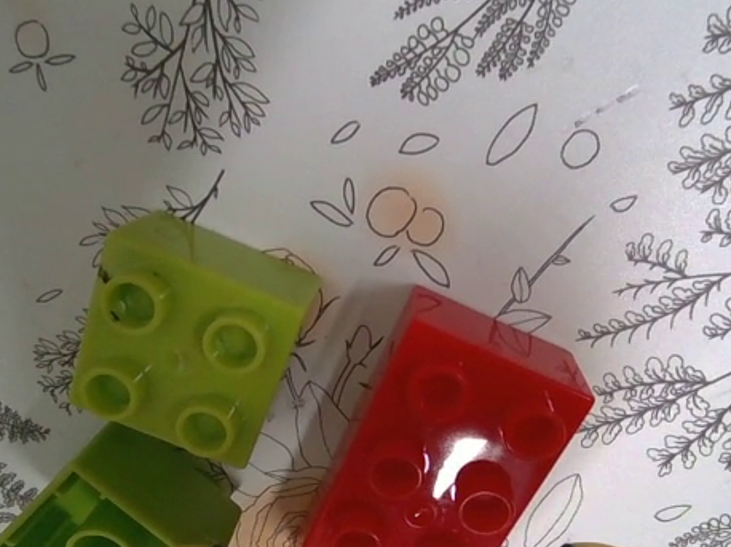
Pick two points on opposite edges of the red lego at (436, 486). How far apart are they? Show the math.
Physical span ≈ 3.1 cm
Opposite edges: (343, 443), (513, 522)
Span in pixels = √((513 − 343)² + (522 − 443)²) = 187 px
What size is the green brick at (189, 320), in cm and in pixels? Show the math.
Physical span ≈ 3.5 cm
Opposite edges: (144, 431), (223, 237)
Span in pixels = √((223 − 144)² + (431 − 237)²) = 209 px
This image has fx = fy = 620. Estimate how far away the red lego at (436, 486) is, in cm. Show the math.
Depth = focal length × physical span / span in pixels = 620 × 3.1 / 187 = 10.3 cm
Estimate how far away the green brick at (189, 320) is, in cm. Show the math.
Depth = focal length × physical span / span in pixels = 620 × 3.5 / 209 = 10.4 cm
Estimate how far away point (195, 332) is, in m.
0.096
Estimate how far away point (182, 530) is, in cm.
10.9
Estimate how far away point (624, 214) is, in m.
0.103
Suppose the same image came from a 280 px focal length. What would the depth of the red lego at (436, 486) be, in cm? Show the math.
Depth = focal length × physical span / span in pixels = 280 × 3.1 / 187 = 4.6 cm
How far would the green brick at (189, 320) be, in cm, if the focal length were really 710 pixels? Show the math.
Depth = focal length × physical span / span in pixels = 710 × 3.5 / 209 = 11.9 cm
